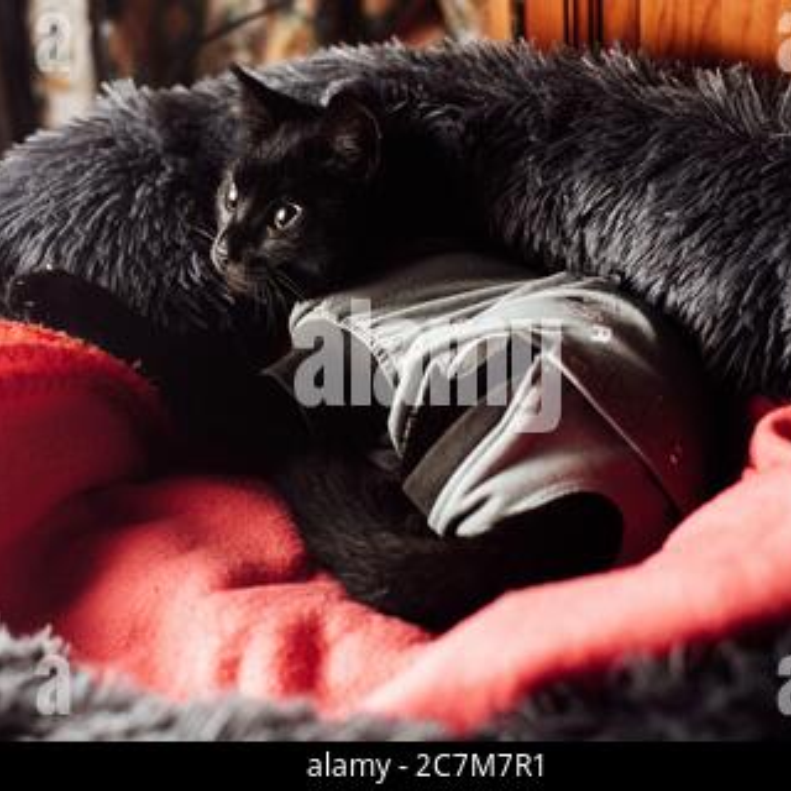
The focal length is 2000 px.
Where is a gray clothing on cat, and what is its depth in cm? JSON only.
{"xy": [510, 391], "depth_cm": 79.1}
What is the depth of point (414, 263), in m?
0.899
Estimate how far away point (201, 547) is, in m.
0.836
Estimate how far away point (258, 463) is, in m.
0.905
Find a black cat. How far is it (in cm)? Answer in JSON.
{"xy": [263, 426], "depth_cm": 90.6}
